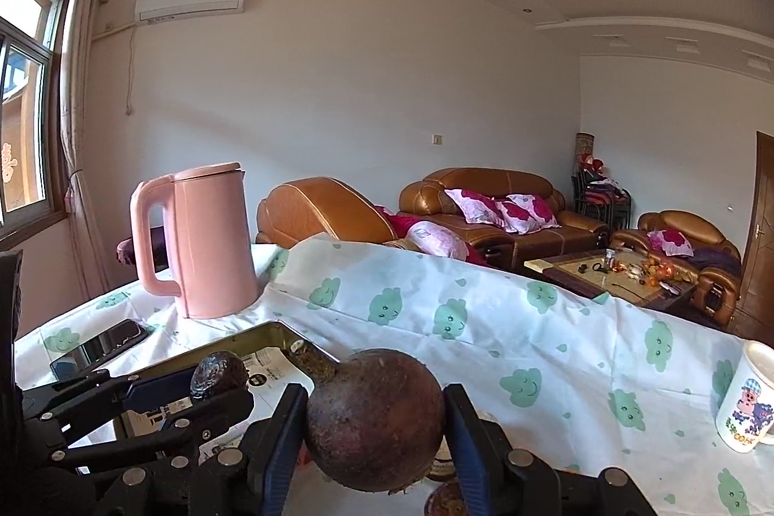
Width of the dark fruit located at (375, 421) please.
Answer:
~4.3 centimetres
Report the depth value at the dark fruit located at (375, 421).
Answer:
~9.1 centimetres
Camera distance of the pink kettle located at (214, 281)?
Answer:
~44.2 centimetres
